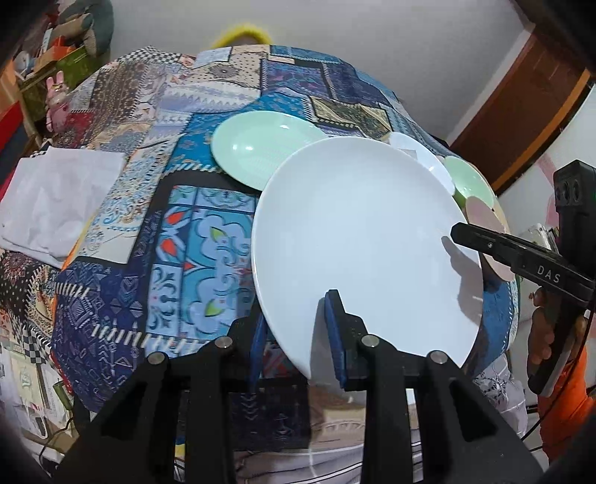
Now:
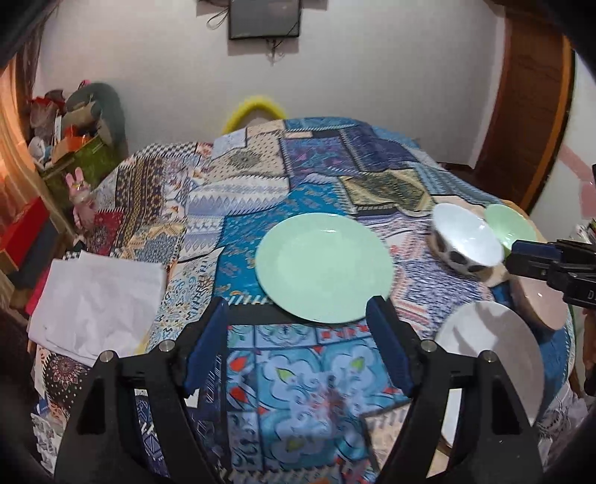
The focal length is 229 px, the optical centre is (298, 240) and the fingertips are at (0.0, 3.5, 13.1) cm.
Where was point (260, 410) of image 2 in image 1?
[185, 266]
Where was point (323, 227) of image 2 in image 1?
[282, 124]
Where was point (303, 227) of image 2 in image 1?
[264, 121]
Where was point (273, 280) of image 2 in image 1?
[226, 154]
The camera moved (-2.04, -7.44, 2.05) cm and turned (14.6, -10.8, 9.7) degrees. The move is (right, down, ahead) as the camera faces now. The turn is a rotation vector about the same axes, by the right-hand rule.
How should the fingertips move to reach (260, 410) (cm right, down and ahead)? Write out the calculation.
Same point in image 1: (185, 266)
Lens distortion: too large to triangulate
Depth ≈ 16.8 cm
Right of the camera ≈ -3.6 cm
Down from the camera ≈ 15.9 cm
From the fingertips = (right, down, depth) - fingertips = (-3.6, 15.9, 16.8) - (0.0, 3.5, 13.1) = (-3.6, 12.4, 3.7) cm
Between the fingers? no
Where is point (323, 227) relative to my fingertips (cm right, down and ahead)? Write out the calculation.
Same point in image 1: (282, 124)
Lens distortion: too large to triangulate
Depth ≈ 35.2 cm
Right of the camera = (x - centre x) · depth / focal length = (323 - 298) · 35.2 / 229 = 3.8 cm
Down from the camera = (y - centre y) · depth / focal length = (227 - 240) · 35.2 / 229 = -2.0 cm
From the fingertips = (right, down, depth) - fingertips = (3.8, -2.0, 35.2) - (0.0, 3.5, 13.1) = (3.8, -5.5, 22.1) cm
Between the fingers? no
